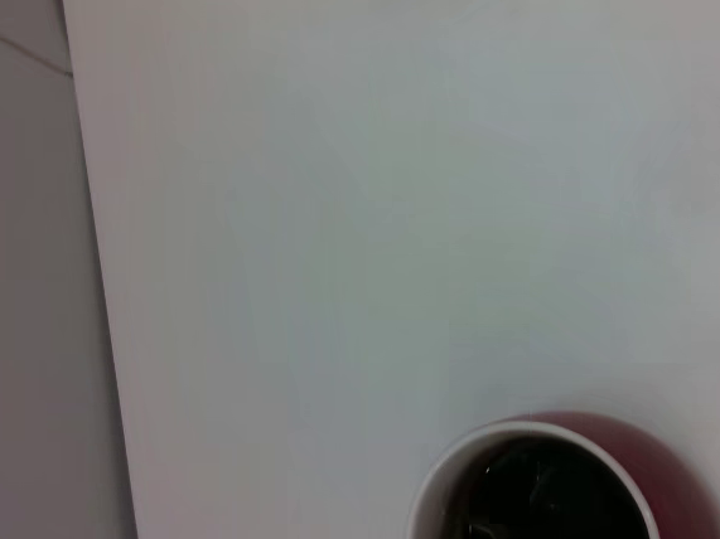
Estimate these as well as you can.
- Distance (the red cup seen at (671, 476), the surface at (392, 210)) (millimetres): 169
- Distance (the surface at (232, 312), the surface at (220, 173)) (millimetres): 85
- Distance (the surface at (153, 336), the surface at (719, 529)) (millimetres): 300
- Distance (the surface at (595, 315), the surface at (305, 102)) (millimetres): 198
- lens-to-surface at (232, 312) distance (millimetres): 412
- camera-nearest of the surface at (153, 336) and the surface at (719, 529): surface at (719, 529)
